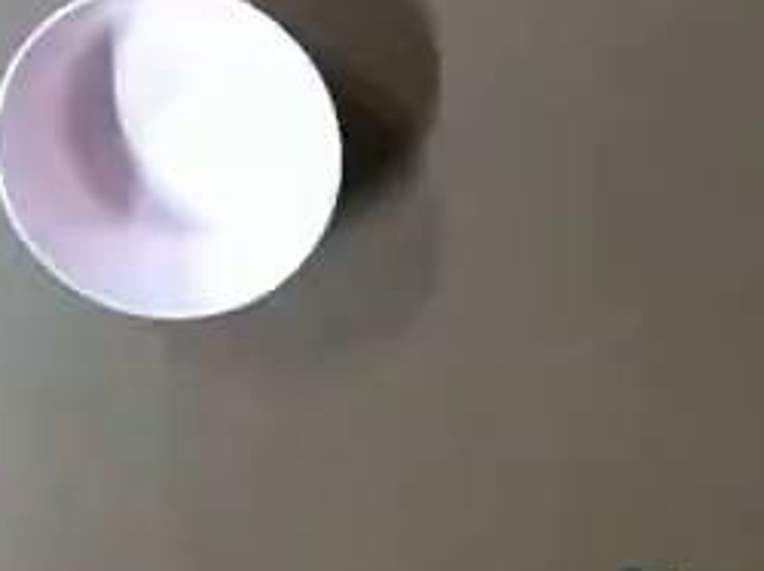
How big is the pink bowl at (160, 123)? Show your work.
Physical size ≈ 13.0 cm
Opposite edges: (42, 25), (290, 273)
Size in pixels = √((290 - 42)² + (273 - 25)²) = 351 px
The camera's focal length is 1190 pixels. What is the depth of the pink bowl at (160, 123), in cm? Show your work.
Distance from the camera = focal length × physical size / size in pixels = 1190 × 13.0 / 351 = 44.1 cm
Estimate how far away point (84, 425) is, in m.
0.504
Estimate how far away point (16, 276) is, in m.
0.488
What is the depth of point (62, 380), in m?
0.499
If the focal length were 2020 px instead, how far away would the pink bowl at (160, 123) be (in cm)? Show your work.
Distance from the camera = focal length × physical size / size in pixels = 2020 × 13.0 / 351 = 74.8 cm
